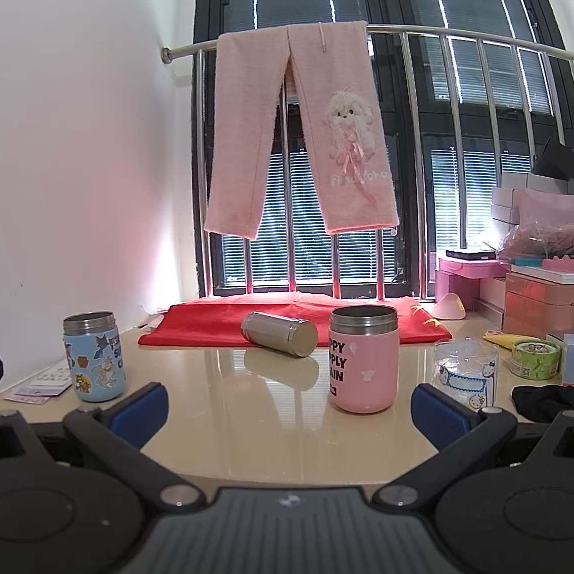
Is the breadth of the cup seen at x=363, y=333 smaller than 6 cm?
no
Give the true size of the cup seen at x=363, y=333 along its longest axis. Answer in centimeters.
13.0 cm
